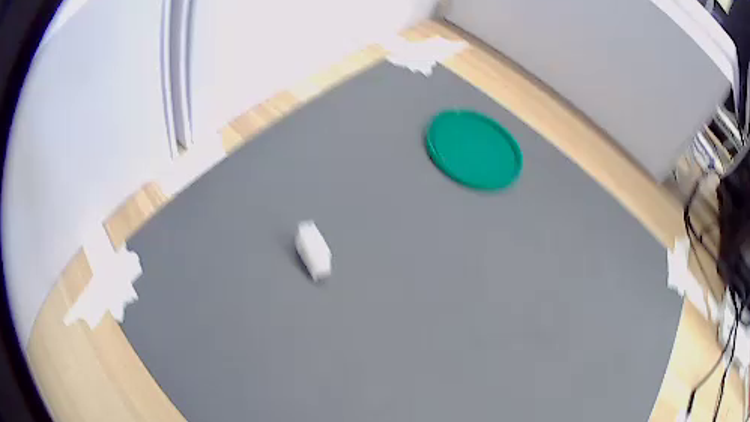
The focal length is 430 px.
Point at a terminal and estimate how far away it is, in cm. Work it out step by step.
Location: (313, 251)
Endpoints: (298, 224), (328, 277)
Apparent size = √((328 - 298)² + (277 - 224)²) = 61 px
True size ≈ 3.6 cm
Depth = focal length × true size / apparent size = 430 × 3.6 / 61 = 25.4 cm
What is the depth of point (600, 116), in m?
0.446
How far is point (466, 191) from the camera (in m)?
0.332
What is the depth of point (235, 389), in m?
0.200
